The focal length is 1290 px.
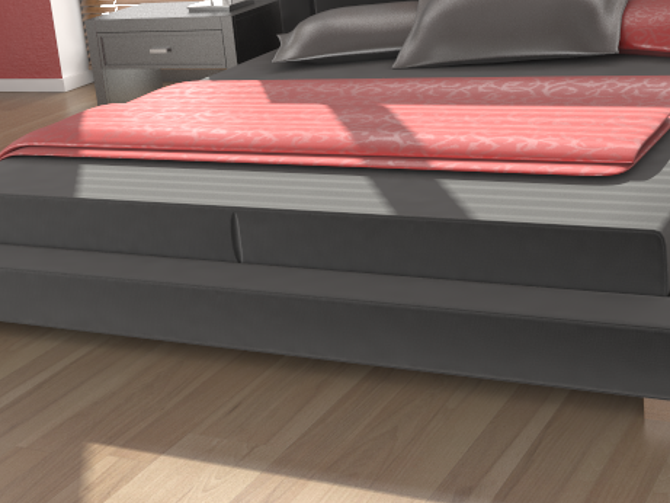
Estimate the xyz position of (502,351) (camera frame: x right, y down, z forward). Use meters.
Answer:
(0.31, 0.18, 2.40)

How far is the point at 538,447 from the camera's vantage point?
7.51 feet

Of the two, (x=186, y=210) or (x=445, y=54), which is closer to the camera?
(x=186, y=210)

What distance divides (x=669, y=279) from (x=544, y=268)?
0.23m

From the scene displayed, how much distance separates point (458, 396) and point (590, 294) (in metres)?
0.32

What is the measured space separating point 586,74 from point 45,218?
1610 mm

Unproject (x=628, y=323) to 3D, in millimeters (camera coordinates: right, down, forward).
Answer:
(514, 125, 2286)

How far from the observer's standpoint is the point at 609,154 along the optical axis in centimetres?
273

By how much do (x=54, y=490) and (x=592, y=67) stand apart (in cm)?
216

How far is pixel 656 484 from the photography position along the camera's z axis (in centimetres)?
213

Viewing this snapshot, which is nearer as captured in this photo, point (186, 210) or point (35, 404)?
point (35, 404)

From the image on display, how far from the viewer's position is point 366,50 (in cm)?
419

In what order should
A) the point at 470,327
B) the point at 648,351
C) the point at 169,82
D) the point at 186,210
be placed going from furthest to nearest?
the point at 169,82 → the point at 186,210 → the point at 470,327 → the point at 648,351

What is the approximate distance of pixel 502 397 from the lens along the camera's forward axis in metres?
2.48

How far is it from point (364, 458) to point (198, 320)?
1.87 feet

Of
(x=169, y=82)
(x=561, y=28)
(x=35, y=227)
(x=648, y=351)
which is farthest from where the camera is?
(x=169, y=82)

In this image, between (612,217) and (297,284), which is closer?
(612,217)

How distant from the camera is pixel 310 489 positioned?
2.23 metres

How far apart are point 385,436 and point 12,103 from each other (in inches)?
154

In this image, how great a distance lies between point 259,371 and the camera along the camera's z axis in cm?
271

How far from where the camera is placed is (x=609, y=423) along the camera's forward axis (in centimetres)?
234

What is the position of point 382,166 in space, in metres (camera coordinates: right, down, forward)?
(0.11, -0.19, 2.90)

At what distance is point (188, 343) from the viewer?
2.89 meters
